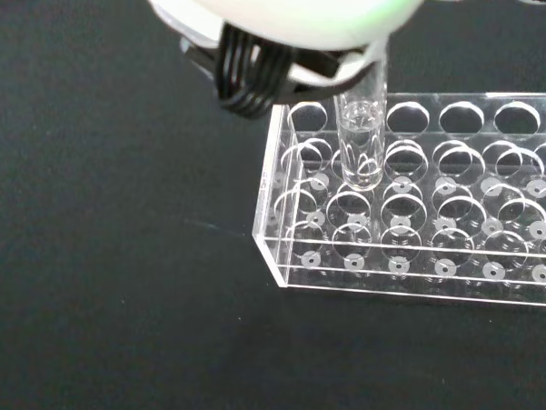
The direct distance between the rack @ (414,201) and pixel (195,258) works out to 130 mm.
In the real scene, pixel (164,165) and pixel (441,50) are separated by 195 mm, point to point.
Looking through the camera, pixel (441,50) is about 363 mm away.
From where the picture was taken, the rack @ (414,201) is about 311 mm away.
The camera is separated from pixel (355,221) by 313 mm.
